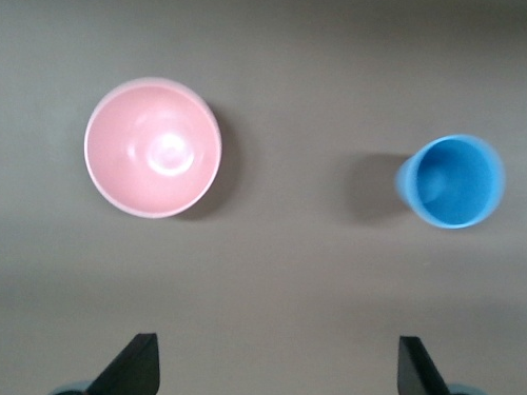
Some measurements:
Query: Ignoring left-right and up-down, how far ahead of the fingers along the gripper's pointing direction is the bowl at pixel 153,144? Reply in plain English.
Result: 301 millimeters in the pointing direction.
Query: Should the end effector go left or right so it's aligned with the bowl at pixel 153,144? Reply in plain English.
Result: I'd say left.
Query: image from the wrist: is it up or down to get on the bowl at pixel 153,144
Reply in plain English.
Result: In the picture, up.
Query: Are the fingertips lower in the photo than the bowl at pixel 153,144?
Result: Yes.
